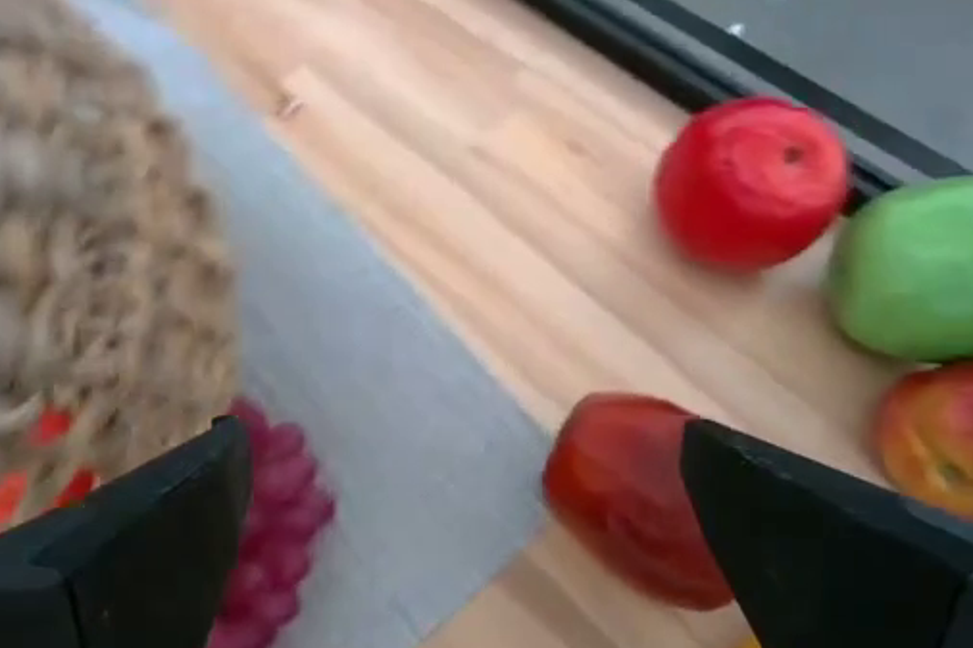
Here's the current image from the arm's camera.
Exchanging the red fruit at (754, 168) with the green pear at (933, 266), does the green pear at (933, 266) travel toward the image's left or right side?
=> left
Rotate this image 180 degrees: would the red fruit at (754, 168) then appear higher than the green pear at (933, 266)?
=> no
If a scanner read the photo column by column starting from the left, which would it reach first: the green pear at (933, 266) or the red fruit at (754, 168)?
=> the red fruit
